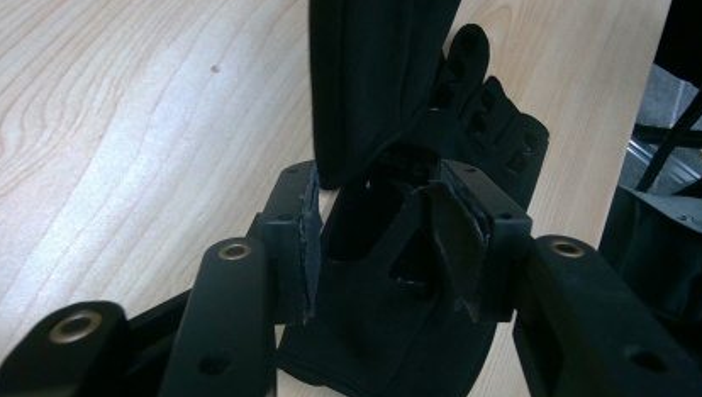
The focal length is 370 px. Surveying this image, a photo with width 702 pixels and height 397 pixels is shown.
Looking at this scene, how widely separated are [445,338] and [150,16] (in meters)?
0.214

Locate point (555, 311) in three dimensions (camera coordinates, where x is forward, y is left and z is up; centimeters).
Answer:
(6.2, -3.4, -1.9)

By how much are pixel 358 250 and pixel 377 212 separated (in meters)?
0.020

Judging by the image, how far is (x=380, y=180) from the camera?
0.177 meters

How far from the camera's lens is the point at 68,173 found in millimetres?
159

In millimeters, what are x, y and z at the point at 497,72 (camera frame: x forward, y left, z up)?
(235, -94, 81)

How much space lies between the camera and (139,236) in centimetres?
15.9

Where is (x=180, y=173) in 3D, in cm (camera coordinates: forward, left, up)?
(17.1, 7.9, 1.1)

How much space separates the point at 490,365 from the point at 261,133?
162 millimetres

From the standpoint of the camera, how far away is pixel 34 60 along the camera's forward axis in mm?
169

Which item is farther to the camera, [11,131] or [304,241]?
[11,131]

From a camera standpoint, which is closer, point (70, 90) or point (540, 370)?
point (540, 370)

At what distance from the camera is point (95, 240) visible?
15.4cm

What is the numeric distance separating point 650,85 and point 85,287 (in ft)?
5.376

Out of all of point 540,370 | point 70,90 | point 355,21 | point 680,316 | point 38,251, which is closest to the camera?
point 540,370

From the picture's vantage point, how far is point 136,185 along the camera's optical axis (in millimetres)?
165

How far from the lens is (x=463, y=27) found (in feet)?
0.700

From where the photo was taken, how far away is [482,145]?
198mm

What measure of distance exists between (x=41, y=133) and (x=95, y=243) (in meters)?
0.056

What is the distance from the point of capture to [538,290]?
2.70 inches

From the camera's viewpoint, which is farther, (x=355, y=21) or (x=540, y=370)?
(x=355, y=21)

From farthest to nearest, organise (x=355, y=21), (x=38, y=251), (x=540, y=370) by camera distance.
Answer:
(x=38, y=251)
(x=355, y=21)
(x=540, y=370)

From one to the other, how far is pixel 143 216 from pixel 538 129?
8.31 inches
